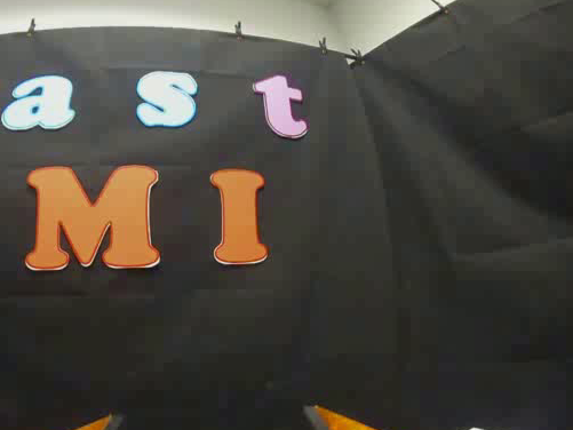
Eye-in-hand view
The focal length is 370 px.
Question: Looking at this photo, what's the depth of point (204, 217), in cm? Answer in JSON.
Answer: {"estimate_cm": 115}

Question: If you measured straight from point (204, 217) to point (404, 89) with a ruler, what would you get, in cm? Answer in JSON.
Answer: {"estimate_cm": 102}

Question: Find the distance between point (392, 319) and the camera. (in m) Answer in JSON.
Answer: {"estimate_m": 1.33}

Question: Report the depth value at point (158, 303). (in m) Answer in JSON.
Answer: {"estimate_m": 1.05}

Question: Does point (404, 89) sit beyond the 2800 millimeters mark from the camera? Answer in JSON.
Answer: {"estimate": false}

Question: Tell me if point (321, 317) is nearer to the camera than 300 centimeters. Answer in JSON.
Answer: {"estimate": true}

